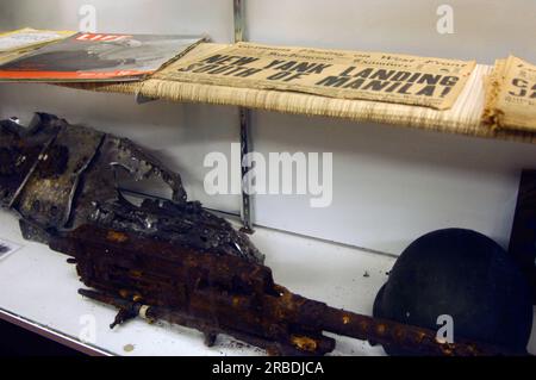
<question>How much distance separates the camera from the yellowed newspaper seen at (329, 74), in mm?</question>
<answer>1199 mm, roughly.</answer>
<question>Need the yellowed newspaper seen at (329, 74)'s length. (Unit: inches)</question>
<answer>It's about 17.3 in long.</answer>
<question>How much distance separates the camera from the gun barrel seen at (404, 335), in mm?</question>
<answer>1175 mm or so.</answer>
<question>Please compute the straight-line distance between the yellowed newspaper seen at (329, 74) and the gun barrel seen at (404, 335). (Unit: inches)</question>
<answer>I get 14.9 in.</answer>
